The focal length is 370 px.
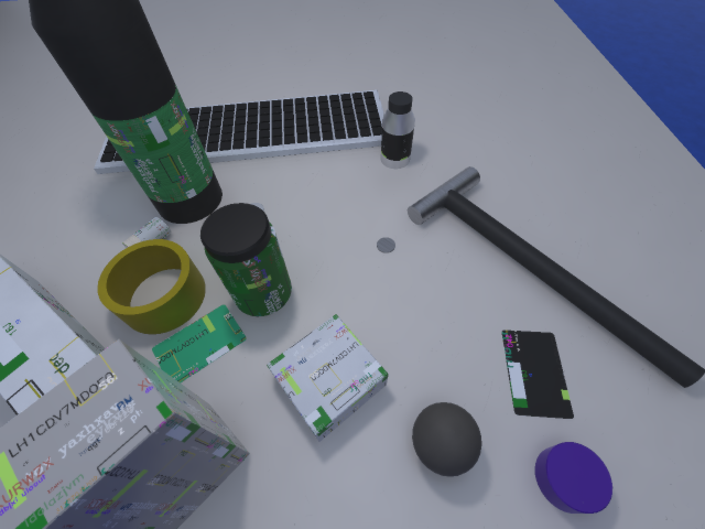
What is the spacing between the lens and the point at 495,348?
0.387 metres

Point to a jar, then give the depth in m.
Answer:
(247,258), 0.326 m

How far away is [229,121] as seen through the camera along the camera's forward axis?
585 millimetres

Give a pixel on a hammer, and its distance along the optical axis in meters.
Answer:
(555, 277), 0.407 meters

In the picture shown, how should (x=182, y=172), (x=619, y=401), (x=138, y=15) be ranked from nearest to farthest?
1. (x=138, y=15)
2. (x=619, y=401)
3. (x=182, y=172)

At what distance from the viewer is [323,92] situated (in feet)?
2.144

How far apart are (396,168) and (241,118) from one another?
258mm

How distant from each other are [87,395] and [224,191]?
1.188 ft

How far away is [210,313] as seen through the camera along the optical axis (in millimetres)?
417

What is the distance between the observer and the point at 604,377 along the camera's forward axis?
368 mm

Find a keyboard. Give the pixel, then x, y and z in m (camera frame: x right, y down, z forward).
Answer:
(278, 128), at (-0.114, -0.209, 0.575)

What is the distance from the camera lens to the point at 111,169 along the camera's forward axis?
1.784 feet

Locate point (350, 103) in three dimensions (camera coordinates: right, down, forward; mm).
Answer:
(-3, -261, 604)

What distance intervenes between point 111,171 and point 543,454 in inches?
25.08

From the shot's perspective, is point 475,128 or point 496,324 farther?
point 475,128

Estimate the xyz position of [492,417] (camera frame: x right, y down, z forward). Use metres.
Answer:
(0.131, 0.143, 0.350)

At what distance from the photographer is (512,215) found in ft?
1.596

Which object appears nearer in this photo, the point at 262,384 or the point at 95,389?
the point at 95,389

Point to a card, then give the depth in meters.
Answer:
(198, 344), 0.397 meters

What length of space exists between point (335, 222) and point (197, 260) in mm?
177

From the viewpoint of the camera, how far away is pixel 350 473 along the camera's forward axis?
328 mm
